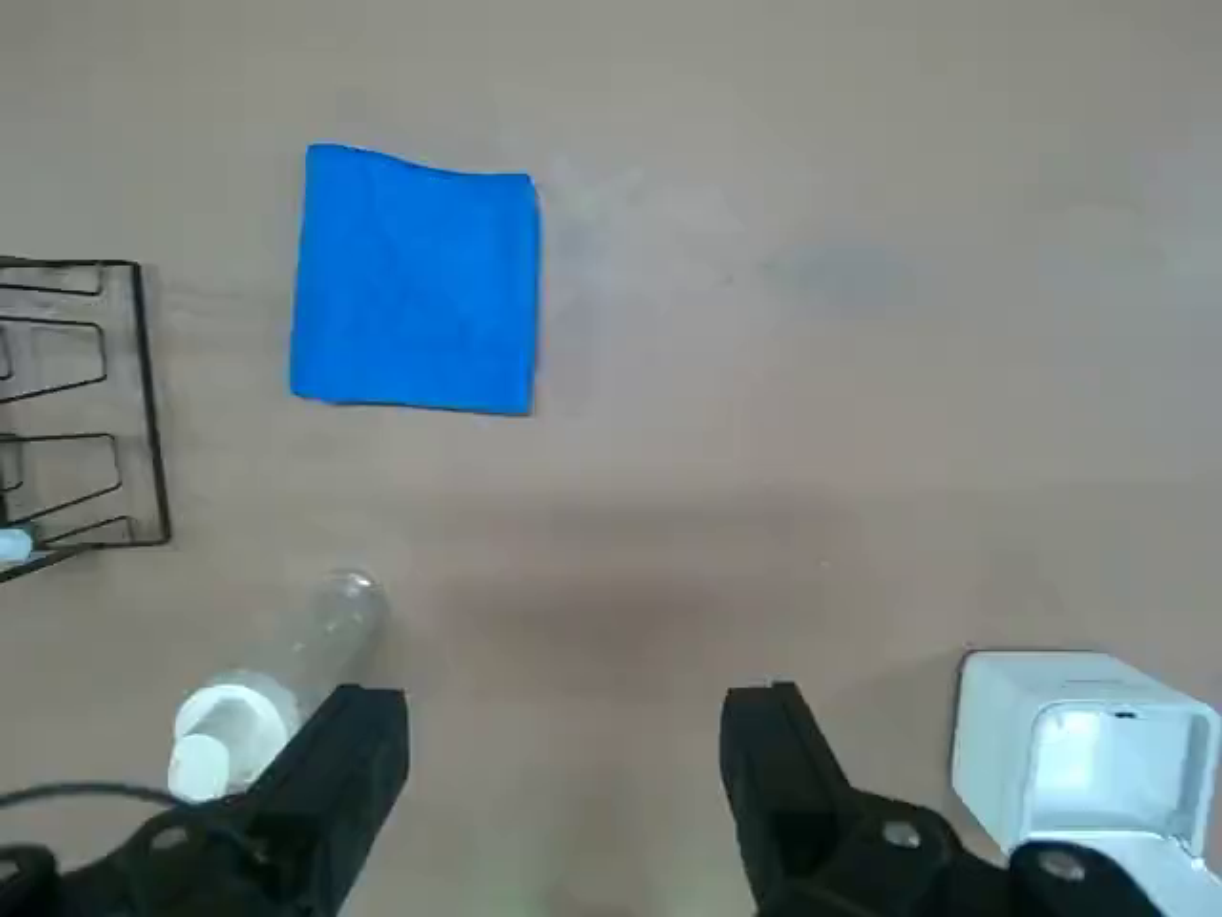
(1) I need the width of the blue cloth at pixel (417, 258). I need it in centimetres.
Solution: ~17.9 cm
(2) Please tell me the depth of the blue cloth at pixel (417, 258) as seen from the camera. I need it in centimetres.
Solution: ~55.9 cm
